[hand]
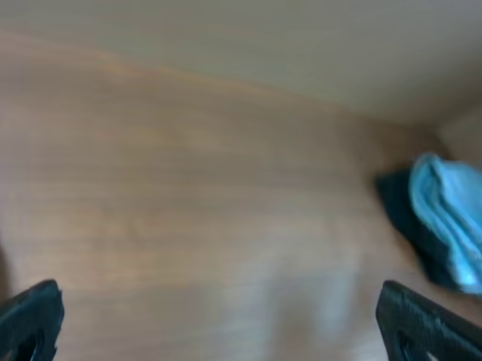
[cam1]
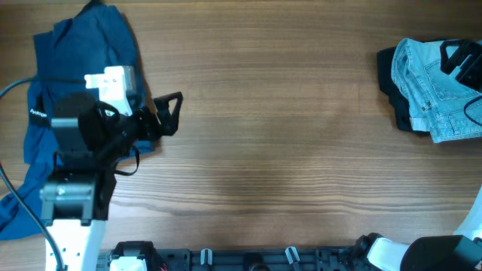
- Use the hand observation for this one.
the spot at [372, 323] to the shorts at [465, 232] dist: 10.3 in.
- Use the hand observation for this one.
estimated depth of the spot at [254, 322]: 16.1 in.
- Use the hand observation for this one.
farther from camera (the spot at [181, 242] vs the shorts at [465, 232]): The shorts at [465, 232].
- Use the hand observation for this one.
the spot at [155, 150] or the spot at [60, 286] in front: The spot at [60, 286].
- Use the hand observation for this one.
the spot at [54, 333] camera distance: 3.5 in.
